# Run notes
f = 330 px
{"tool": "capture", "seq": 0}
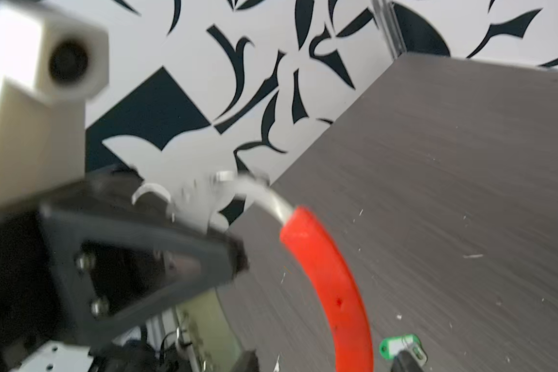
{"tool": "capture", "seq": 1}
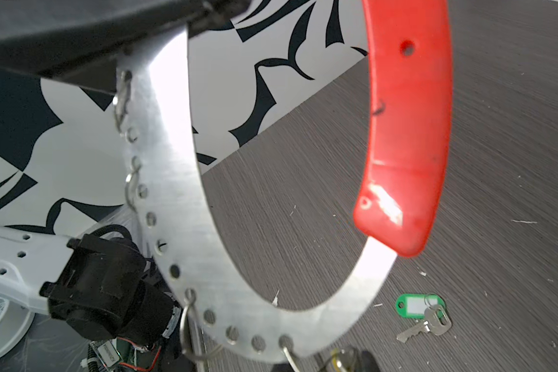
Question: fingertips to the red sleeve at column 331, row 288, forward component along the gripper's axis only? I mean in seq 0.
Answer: 0.042 m

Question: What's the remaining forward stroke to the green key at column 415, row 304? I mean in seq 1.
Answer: 0.181 m

